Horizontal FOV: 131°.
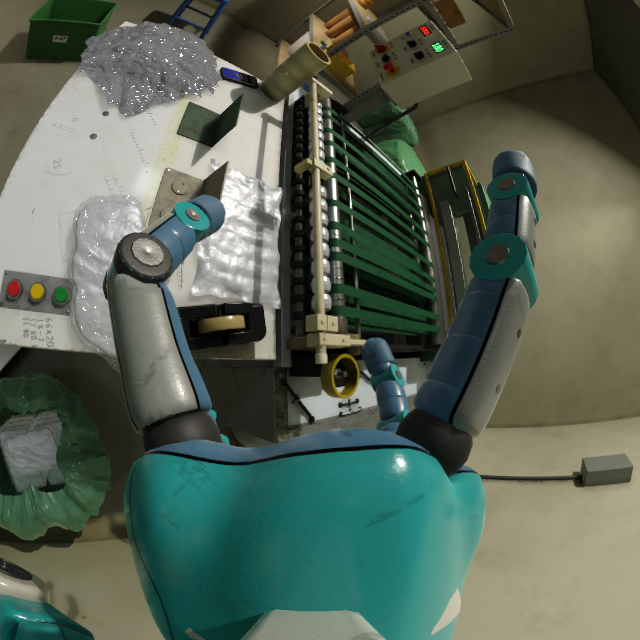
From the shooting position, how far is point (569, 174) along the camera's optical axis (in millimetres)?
1702

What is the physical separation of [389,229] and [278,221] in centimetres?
43.0

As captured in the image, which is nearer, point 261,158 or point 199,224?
point 199,224

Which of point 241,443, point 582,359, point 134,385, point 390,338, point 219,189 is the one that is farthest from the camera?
point 582,359

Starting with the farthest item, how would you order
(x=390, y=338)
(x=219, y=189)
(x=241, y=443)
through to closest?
(x=241, y=443) → (x=390, y=338) → (x=219, y=189)

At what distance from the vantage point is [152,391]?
4.2 cm

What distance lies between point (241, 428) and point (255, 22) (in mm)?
3246

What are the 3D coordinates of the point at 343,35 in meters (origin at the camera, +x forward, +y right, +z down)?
(1.437, 0.193, -2.338)

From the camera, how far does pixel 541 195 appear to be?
1.949 meters

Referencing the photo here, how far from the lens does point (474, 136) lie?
2429mm

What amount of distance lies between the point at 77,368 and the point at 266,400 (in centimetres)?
81.3

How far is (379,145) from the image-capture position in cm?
213.7

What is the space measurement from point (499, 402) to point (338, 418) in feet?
7.488

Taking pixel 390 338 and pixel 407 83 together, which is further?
pixel 390 338

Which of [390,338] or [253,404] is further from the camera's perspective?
[390,338]

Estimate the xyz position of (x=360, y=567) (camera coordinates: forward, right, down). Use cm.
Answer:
(2.2, 0.5, 2.8)

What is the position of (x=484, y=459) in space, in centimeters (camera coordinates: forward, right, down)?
(148.7, 110.3, 93.5)

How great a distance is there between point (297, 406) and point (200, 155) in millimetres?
559

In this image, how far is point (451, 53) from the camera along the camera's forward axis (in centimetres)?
51.1

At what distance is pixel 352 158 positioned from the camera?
2.170ft

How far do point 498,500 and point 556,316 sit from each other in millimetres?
1797

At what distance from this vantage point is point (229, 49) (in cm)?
139.2

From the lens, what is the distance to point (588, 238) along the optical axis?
162.8 cm
